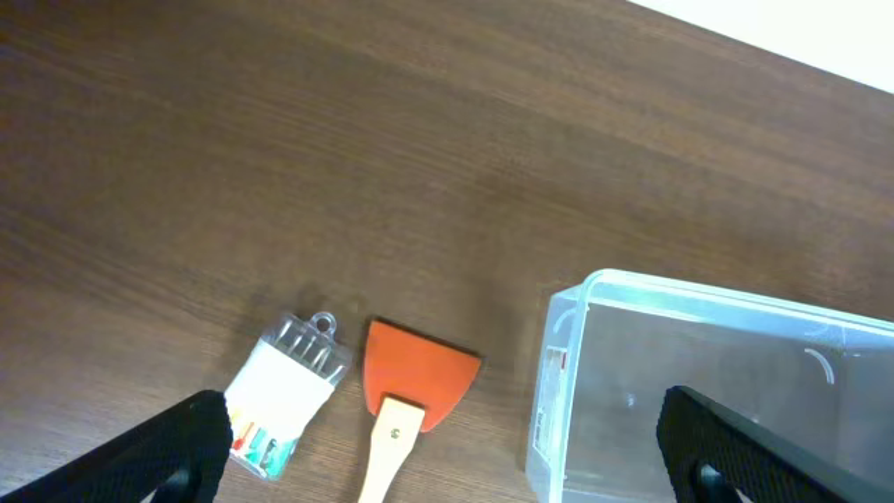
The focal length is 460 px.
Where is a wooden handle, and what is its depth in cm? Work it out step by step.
Position in the image: (396, 431)
Endpoints: (370, 447), (403, 460)
Size in pixels = √((403 - 370)² + (460 - 447)²) = 35 px
True size ≈ 2.7 cm
Depth = focal length · true size / size in pixels = 460 · 2.7 / 35 = 35.5 cm
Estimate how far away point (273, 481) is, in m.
0.353
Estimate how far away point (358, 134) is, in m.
0.403
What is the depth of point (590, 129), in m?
0.430
